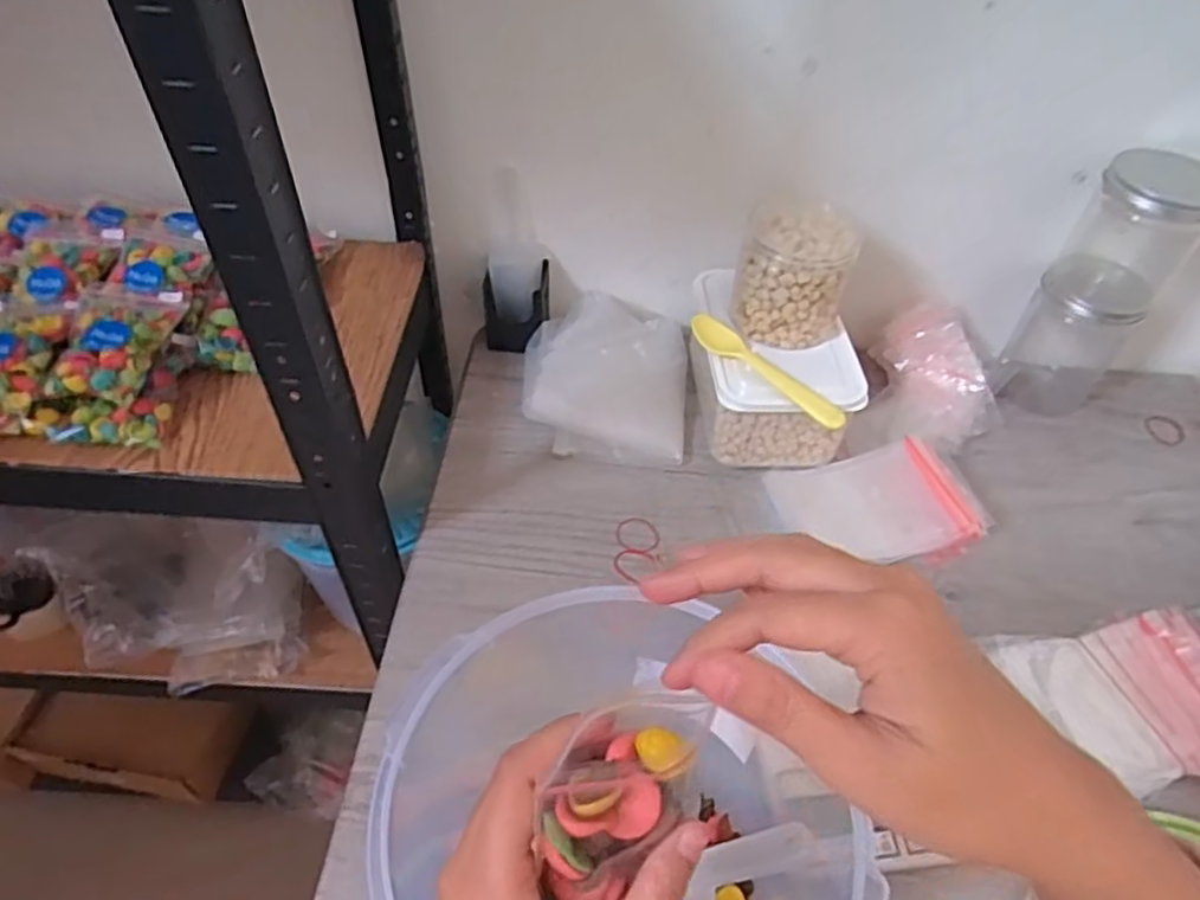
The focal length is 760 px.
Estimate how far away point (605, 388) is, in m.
0.72
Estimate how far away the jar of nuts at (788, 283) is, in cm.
66.1
